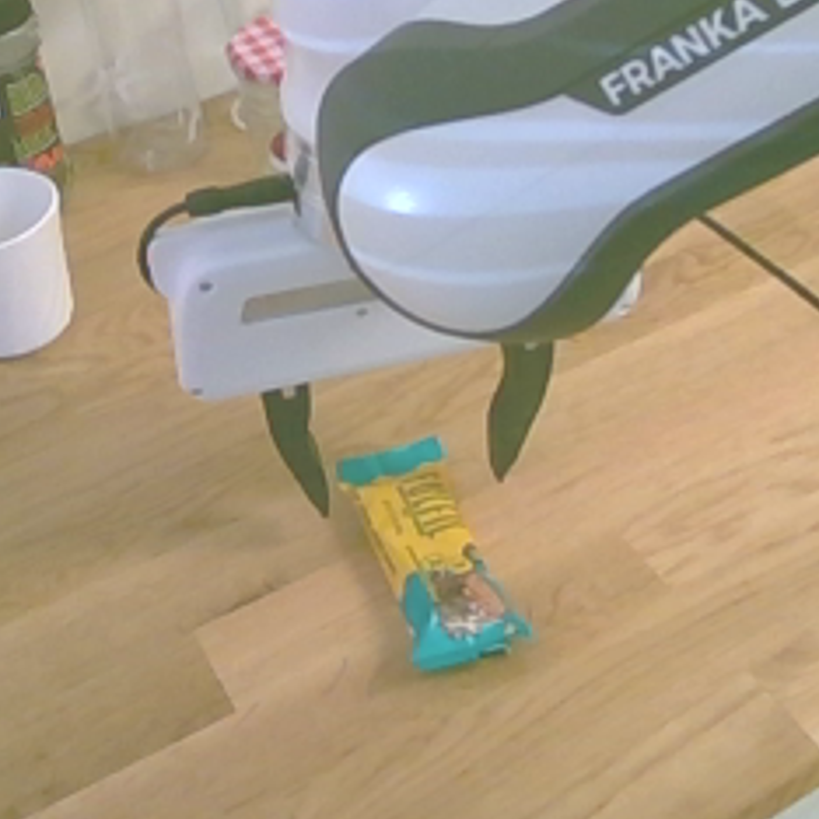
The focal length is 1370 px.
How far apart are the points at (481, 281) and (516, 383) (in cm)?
25.7
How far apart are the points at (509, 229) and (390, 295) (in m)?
0.050
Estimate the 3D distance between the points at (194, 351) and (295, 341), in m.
0.041
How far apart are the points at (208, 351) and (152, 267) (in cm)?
4.1
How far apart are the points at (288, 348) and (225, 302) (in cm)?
3.7
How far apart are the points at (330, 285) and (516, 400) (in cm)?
12.0
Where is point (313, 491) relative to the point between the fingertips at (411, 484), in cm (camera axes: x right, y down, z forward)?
-4.5, -0.2, -2.8
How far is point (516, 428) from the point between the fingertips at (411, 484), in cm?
6.1
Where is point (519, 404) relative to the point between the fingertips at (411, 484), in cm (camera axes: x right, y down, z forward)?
4.8, -4.2, -3.3
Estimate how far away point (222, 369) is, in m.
0.558
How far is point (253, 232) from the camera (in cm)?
53.4
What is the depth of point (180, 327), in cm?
54.0
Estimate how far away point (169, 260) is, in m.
0.536
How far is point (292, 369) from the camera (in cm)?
56.6
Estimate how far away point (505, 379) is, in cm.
60.9
